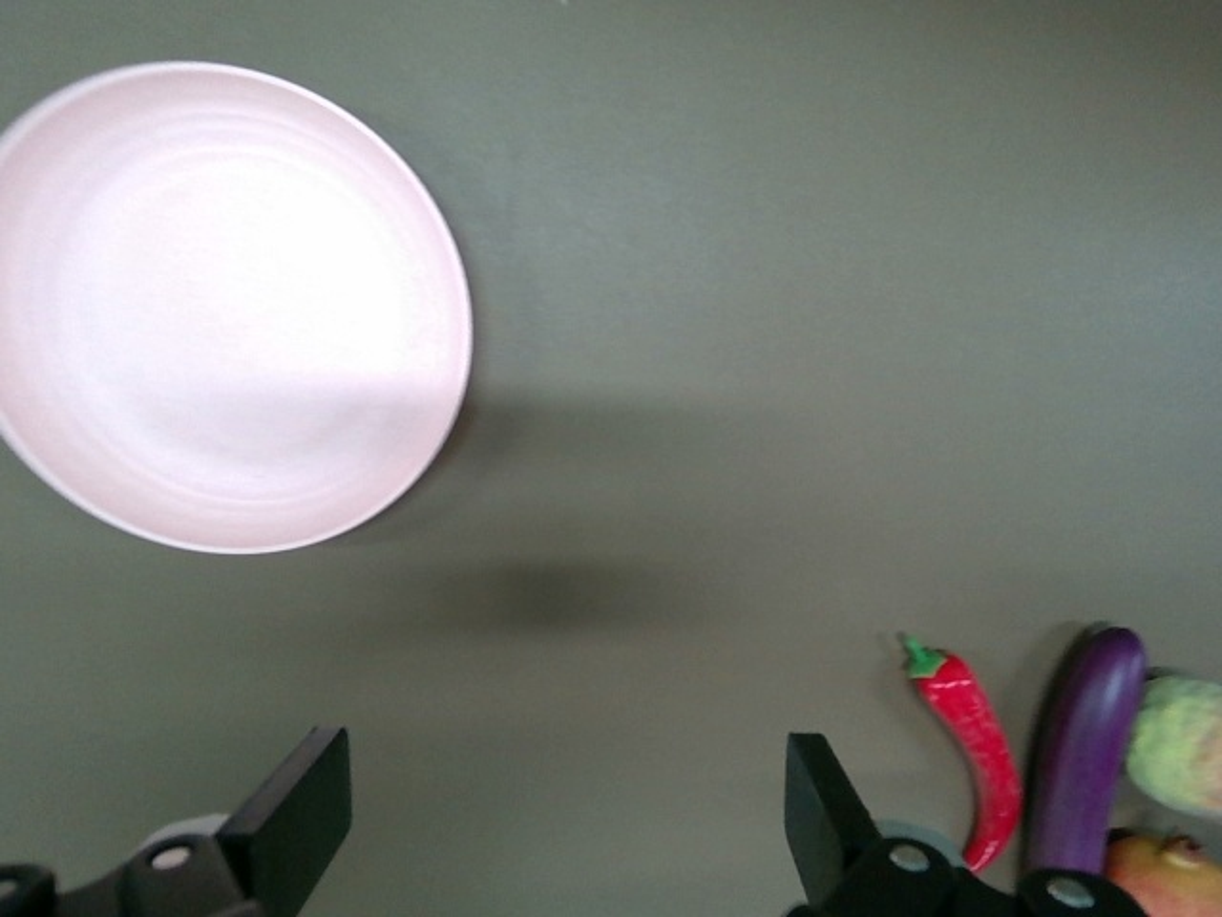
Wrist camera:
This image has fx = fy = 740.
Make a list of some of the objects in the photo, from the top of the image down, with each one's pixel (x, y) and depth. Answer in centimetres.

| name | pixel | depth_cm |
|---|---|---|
| pink plate | [233, 319] | 31.6 |
| red chili pepper | [944, 681] | 39.4 |
| purple eggplant | [1093, 702] | 40.3 |

